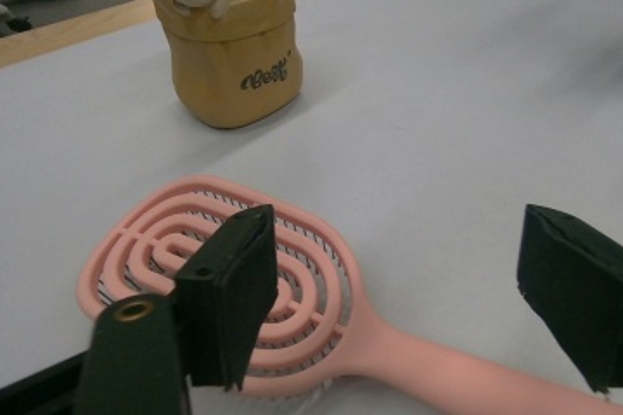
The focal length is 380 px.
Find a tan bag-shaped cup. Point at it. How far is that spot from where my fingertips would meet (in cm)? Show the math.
Where the fingertips would meet: pixel (390, 232), depth ≈ 11.4 cm
Tan bag-shaped cup: pixel (237, 59), depth ≈ 21.3 cm
Forward = object depth - fingertip depth = 21.3 - 11.4 = 9.9 cm
Right of the fingertips ≈ -7.8 cm
Down from the fingertips ≈ -9.2 cm
Straight-line distance = √(forward² + right² + down²) = √(9.9² + (-7.8)² + (-9.2)²) = 15.6 cm
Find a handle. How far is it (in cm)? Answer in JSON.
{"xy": [466, 384], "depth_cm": 13.3}
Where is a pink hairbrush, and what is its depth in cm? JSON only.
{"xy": [326, 338], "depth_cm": 14.1}
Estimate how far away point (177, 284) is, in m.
0.067
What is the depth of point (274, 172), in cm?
22.7
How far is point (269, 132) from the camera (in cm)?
24.9
